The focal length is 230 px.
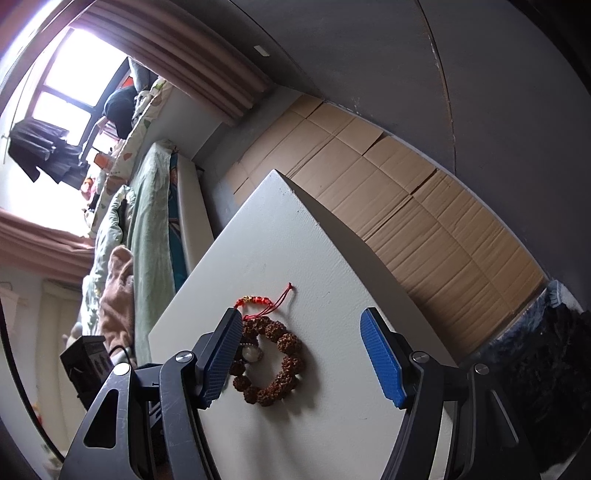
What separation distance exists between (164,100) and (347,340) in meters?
1.686

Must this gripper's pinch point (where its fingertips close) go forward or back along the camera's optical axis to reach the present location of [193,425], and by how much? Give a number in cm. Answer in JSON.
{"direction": "back", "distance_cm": 8.7}

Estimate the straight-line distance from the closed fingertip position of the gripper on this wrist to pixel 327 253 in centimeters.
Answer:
7.7

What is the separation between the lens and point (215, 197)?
126.7 cm

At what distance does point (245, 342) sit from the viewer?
0.210m

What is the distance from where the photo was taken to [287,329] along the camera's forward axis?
19.9 centimetres

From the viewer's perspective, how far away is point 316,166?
84.8 centimetres

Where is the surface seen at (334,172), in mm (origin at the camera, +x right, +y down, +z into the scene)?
(128, -295, 784)

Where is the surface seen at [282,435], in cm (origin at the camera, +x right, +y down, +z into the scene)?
(-1.6, 17.6, 16.8)

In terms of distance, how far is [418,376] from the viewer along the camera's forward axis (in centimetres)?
6.6

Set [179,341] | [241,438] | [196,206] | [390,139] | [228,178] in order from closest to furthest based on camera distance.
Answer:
[241,438] < [179,341] < [390,139] < [196,206] < [228,178]

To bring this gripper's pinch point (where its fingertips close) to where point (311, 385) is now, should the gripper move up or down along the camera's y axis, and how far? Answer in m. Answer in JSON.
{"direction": "down", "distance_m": 0.074}

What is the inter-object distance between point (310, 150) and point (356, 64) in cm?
46.9

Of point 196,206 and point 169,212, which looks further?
point 196,206

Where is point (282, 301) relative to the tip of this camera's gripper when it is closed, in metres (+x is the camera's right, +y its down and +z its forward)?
(-0.016, 0.008, 0.081)

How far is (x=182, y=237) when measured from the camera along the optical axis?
790 millimetres

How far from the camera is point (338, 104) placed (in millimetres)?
848

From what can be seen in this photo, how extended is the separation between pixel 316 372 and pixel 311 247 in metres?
0.109

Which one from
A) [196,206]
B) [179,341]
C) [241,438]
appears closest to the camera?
[241,438]

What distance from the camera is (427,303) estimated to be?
48.9 centimetres

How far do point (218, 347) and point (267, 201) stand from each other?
203mm

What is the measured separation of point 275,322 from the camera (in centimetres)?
19.3

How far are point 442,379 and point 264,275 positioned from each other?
0.196m

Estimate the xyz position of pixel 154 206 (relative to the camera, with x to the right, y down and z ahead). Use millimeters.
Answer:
(-570, -188, 753)

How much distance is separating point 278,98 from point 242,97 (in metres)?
0.237

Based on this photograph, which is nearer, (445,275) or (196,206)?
(445,275)

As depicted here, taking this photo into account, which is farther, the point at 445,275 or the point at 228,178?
the point at 228,178
